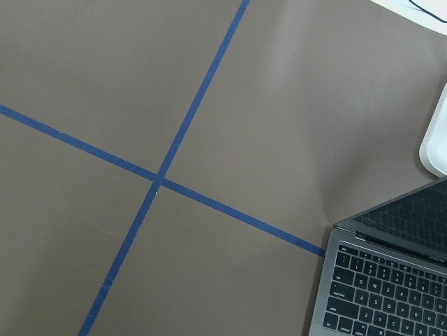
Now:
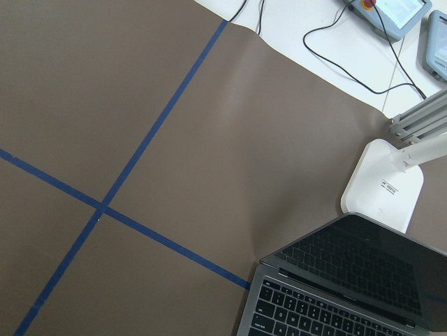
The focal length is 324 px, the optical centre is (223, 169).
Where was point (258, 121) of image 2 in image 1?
[318, 67]
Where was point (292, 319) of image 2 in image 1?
[374, 285]
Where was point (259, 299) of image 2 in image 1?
[336, 266]
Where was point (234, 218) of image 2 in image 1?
[300, 180]
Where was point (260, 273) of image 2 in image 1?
[335, 238]
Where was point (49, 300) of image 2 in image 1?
[118, 279]
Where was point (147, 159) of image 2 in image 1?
[200, 123]
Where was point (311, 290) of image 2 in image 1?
[392, 253]
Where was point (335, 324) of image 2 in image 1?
[421, 288]
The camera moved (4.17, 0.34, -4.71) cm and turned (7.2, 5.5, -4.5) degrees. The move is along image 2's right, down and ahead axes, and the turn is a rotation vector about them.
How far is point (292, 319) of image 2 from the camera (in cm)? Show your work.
Match in image 1: (374, 285)
Lens distortion: small
Corrected for the turn = (374, 285) rotated by (-7.2, -5.5, 4.5) degrees = (334, 338)
Disparity in x = 334 - 292 = 42 px
Pixels from centre = 334 - 223 = 111 px
Depth = (focal length * move right - pixels from centre * move ahead) / disparity = (324 * 4.17 - 111 * (-4.71)) / 42 = (1351.08 - (-522.81)) / 42 = 1873.89 / 42 = 44.6 cm
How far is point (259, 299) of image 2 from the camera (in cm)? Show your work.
Match in image 1: (336, 266)
Lens distortion: small
Corrected for the turn = (336, 266) rotated by (-7.2, -5.5, 4.5) degrees = (297, 317)
Disparity in x = 297 - 259 = 38 px
Pixels from centre = 297 - 223 = 74 px
Depth = (focal length * move right - pixels from centre * move ahead) / disparity = (324 * 4.17 - 74 * (-4.71)) / 38 = (1351.08 - (-348.54)) / 38 = 1699.62 / 38 = 44.7 cm
